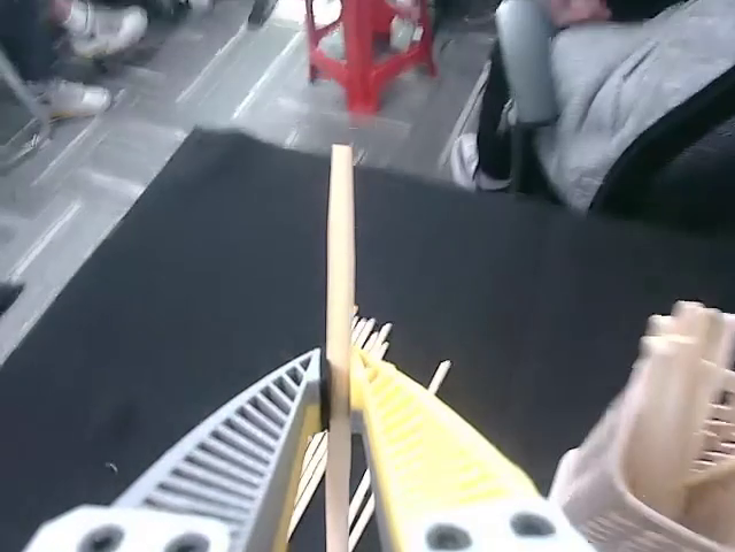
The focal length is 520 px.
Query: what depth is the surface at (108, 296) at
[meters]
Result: 0.474
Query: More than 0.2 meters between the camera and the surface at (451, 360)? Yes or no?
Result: yes
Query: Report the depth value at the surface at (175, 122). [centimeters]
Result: 162.9
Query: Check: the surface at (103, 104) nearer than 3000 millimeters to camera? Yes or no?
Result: yes
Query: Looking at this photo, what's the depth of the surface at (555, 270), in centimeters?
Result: 43.8
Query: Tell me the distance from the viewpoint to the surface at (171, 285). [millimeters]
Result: 473
